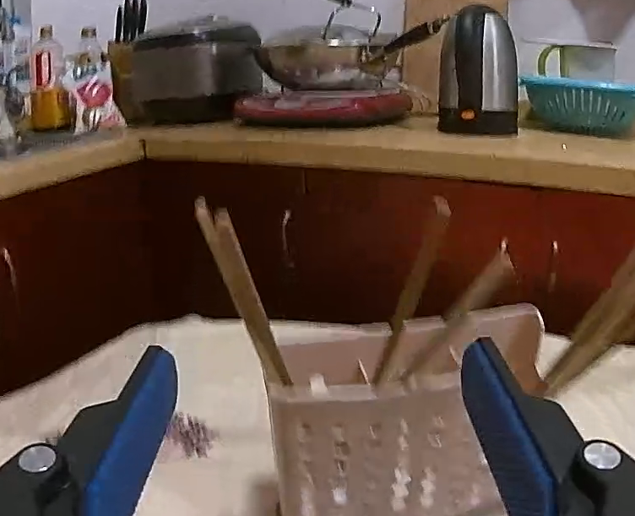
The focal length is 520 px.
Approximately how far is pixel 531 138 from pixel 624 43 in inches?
18.38

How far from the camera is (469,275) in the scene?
757mm

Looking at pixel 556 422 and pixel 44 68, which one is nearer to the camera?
pixel 556 422

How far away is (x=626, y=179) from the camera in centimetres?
60.2

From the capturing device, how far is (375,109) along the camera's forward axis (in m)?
0.946

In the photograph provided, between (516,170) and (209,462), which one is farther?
(516,170)

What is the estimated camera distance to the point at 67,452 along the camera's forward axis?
79mm

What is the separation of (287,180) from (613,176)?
19.99 inches

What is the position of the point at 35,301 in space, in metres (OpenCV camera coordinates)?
(-0.467, 0.078, 0.769)

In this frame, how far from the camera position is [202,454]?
1.364 feet

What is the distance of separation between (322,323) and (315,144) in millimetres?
312

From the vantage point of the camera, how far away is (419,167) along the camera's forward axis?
0.733 m

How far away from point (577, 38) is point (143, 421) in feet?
4.130

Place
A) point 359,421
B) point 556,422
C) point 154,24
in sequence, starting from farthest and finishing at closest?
1. point 154,24
2. point 359,421
3. point 556,422

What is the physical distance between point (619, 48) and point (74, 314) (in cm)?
129.2

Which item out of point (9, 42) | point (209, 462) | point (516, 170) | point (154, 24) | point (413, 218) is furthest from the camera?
point (154, 24)

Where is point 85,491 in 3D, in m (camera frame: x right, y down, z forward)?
(-0.037, 0.038, 0.071)

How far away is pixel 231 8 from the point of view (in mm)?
1392

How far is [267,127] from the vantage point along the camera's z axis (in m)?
0.963

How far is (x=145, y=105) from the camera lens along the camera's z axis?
3.526 feet

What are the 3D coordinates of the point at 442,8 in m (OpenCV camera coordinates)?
(0.304, -0.597, 1.117)

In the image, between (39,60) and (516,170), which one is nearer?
(516,170)

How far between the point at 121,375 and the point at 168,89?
0.696 meters
